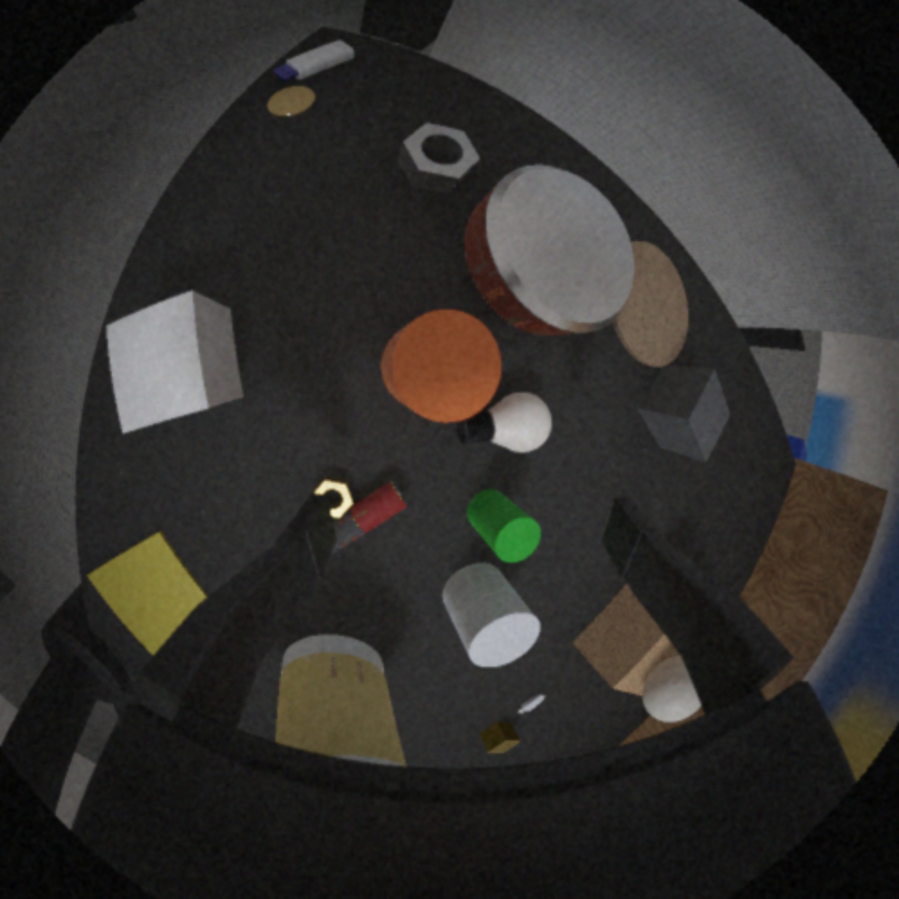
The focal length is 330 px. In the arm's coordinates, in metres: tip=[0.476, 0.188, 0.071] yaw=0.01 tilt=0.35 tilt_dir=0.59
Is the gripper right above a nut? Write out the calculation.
Nut: at (341, 485)
Going straight down, the gripper lands at: (431, 470)
Gap right in the image ~ -0.044 m
Gap up in the image ~ -0.002 m
Image right, in the arm's axes = (cos(yaw), sin(yaw)) = (cos(0.01), sin(0.01)) = (1.000, 0.010)
Image up, in the arm's axes = (-sin(yaw), cos(yaw)) = (-0.010, 1.000)
Move = gap right * image right + gap up * image up = -0.044 * (1.000, 0.010) + (-0.002) * (-0.010, 1.000) = (-0.044, -0.002) m
Target = tip + move = (0.476, 0.188) + (-0.044, -0.002) = (0.432, 0.186) m
Distance to move = sqrt((-0.044)**2 + (-0.002)**2) = 0.044 m
Lined up (within 0.02 m)? 0.044 >= 0.02, so no
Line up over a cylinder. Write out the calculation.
Cylinder: at (503, 525)
Going straight down, the gripper lands at: (431, 470)
Gap right in the image ~ 0.024 m
Gap up in the image ~ -0.016 m
Image right, in the arm's axes = (cos(yaw), sin(yaw)) = (cos(0.01), sin(0.01)) = (1.000, 0.010)
Image up, in the arm's axes = (-sin(yaw), cos(yaw)) = (-0.010, 1.000)
Move = gap right * image right + gap up * image up = 0.024 * (1.000, 0.010) + (-0.016) * (-0.010, 1.000) = (0.024, -0.016) m
Target = tip + move = (0.476, 0.188) + (0.024, -0.016) = (0.500, 0.172) m
Distance to move = sqrt(0.024**2 + (-0.016)**2) = 0.029 m
Lined up before the move (within 0.02 m)? 0.029 >= 0.02, so no
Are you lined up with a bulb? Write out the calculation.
Bulb: at (508, 424)
Going straight down, the gripper lands at: (431, 470)
Gap right in the image ~ 0.028 m
Gap up in the image ~ 0.027 m
Image right, in the arm's axes = (cos(yaw), sin(yaw)) = (cos(0.01), sin(0.01)) = (1.000, 0.010)
Image up, in the arm's axes = (-sin(yaw), cos(yaw)) = (-0.010, 1.000)
Move = gap right * image right + gap up * image up = 0.028 * (1.000, 0.010) + 0.027 * (-0.010, 1.000) = (0.028, 0.027) m
Target = tip + move = (0.476, 0.188) + (0.028, 0.027) = (0.504, 0.215) m
Distance to move = sqrt(0.028**2 + 0.027**2) = 0.039 m
Lined up (within 0.02 m)? 0.039 >= 0.02, so no
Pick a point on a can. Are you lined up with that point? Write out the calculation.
Can: at (550, 253)
Going straight down, the gripper lands at: (431, 470)
Gap right in the image ~ 0.041 m
Gap up in the image ~ 0.102 m
Image right, in the arm's axes = (cos(yaw), sin(yaw)) = (cos(0.01), sin(0.01)) = (1.000, 0.010)
Image up, in the arm's axes = (-sin(yaw), cos(yaw)) = (-0.010, 1.000)
Move = gap right * image right + gap up * image up = 0.041 * (1.000, 0.010) + 0.102 * (-0.010, 1.000) = (0.040, 0.102) m
Target = tip + move = (0.476, 0.188) + (0.040, 0.102) = (0.516, 0.290) m
Distance to move = sqrt(0.040**2 + 0.102**2) = 0.110 m
Lined up (within 0.02 m)? 0.110 >= 0.02, so no
